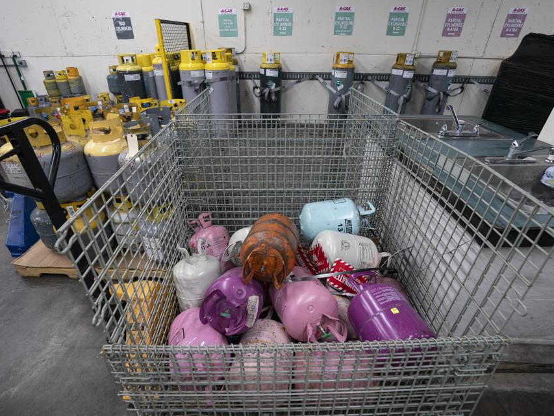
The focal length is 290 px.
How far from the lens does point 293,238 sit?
130 cm

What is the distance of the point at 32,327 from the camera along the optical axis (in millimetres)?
1672

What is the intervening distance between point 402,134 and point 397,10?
3330 millimetres

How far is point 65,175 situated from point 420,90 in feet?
15.2

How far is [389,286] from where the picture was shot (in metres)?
1.11

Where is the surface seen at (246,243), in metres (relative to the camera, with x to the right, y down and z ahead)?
(-0.13, 0.15, 1.18)

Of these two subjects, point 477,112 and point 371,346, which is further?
point 477,112

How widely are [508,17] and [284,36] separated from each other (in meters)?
2.92

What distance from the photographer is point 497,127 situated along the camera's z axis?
2.26m

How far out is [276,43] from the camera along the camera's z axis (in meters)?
4.15

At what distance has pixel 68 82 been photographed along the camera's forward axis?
172 inches

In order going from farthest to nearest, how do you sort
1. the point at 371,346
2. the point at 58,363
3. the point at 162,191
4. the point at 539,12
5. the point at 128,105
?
the point at 539,12 > the point at 128,105 > the point at 58,363 > the point at 162,191 > the point at 371,346

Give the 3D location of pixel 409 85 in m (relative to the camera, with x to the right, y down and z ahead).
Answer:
(1.78, -1.65, 3.97)

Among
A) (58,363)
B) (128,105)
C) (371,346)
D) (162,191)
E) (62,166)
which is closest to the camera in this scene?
(371,346)

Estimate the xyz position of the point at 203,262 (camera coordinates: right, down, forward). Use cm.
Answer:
(-33, 24, 127)

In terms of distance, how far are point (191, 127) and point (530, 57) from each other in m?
3.44

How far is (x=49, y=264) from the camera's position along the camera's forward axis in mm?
1938

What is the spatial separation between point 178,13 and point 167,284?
4.20 m

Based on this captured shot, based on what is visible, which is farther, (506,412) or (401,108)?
(401,108)

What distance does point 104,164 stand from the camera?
185 centimetres

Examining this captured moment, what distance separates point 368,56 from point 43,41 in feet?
16.3

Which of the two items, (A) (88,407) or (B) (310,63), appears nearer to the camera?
(A) (88,407)

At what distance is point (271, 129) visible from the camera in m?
1.62
